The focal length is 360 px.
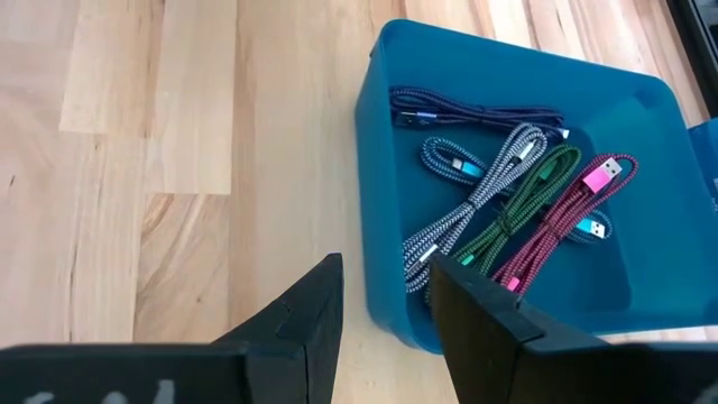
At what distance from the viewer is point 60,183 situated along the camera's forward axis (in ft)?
0.63

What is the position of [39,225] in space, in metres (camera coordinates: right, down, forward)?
(-0.162, 0.010, 0.185)

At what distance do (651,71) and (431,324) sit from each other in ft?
1.35

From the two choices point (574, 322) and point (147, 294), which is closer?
point (147, 294)

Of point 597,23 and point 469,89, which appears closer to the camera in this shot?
point 469,89

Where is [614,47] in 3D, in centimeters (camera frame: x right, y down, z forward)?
(28.8, -17.5, 40.2)

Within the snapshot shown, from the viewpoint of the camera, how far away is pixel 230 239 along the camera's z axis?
0.21 metres

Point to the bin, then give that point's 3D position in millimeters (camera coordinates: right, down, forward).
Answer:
[376,191], at (12, -8, 207)

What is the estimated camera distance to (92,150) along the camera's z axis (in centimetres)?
20.2

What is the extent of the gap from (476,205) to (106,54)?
25.2 cm

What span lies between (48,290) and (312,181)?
14.9cm

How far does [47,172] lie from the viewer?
193 millimetres

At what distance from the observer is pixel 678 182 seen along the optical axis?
278 millimetres

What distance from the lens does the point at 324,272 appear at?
0.09 m

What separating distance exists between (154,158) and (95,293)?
0.258 ft

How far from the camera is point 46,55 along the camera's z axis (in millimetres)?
209

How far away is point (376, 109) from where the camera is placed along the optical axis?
209 millimetres

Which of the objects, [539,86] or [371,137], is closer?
[371,137]
